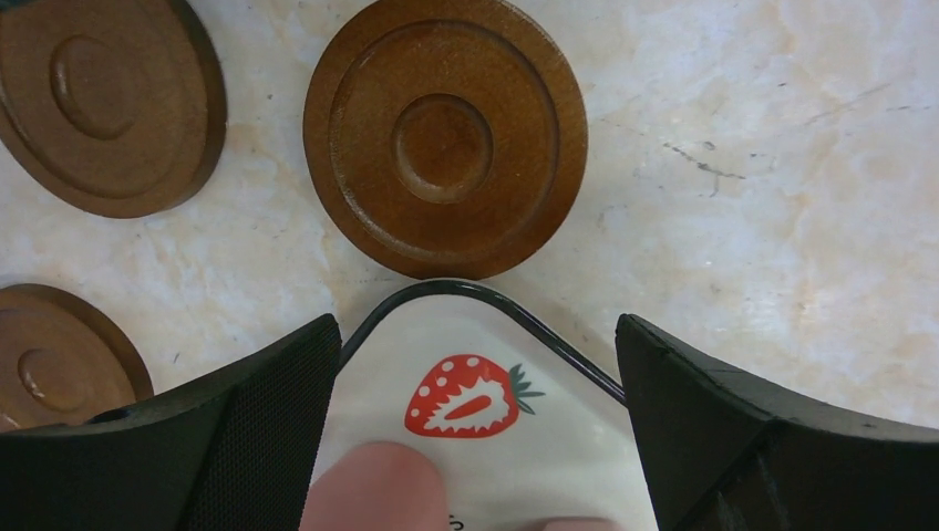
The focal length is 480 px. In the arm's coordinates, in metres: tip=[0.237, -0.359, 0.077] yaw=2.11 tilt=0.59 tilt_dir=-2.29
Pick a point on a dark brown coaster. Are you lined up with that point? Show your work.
Dark brown coaster: pixel (444, 121)
Where the gripper would land: (502, 276)
Offset right in the picture ≈ -0.024 m
Offset up in the picture ≈ 0.061 m
Picture right, in the arm's axes = (cos(yaw), sin(yaw)) = (cos(2.11), sin(2.11)) = (-0.513, 0.858)
Picture up, in the arm's axes = (-sin(yaw), cos(yaw)) = (-0.858, -0.513)
Move = offset right × picture right + offset up × picture up = -0.024 × (-0.513, 0.858) + 0.061 × (-0.858, -0.513) = (-0.040, -0.052) m
Goal = tip + move = (0.237, -0.359) + (-0.040, -0.052) = (0.197, -0.411) m
Length of the move = √((-0.040)² + (-0.052)²) = 0.066 m
Lined up (within 0.02 m)? 0.066 ≥ 0.02, so no
